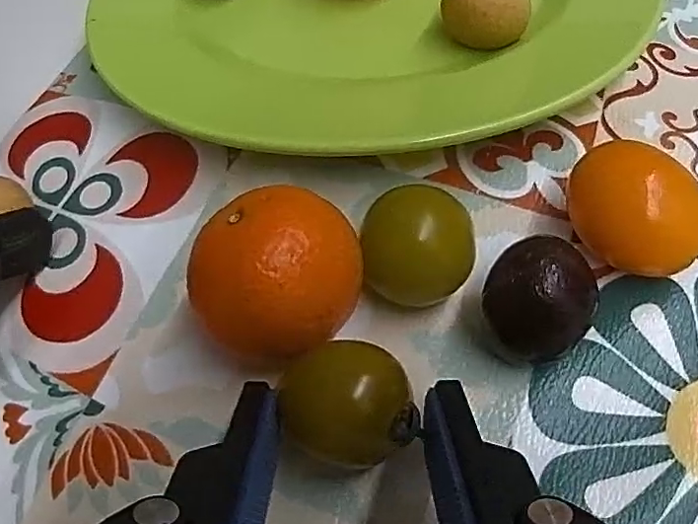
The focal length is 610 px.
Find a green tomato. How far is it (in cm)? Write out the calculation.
Position in the image: (347, 413)
Edge pixels: (338, 339), (353, 469)
Span in pixels = √((353 - 338)² + (469 - 339)²) = 131 px
True span ≈ 2.6 cm
Depth = focal length × true span / span in pixels = 610 × 2.6 / 131 = 12.1 cm
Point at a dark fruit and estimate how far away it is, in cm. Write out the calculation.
Position in the image: (540, 298)
Edge pixels: (496, 342), (583, 254)
Span in pixels = √((583 - 496)² + (342 - 254)²) = 124 px
True span ≈ 2.7 cm
Depth = focal length × true span / span in pixels = 610 × 2.7 / 124 = 13.3 cm
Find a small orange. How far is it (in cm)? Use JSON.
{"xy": [637, 206], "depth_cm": 12.8}
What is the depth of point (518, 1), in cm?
17.3
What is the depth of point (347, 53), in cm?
19.4
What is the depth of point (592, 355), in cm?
13.4
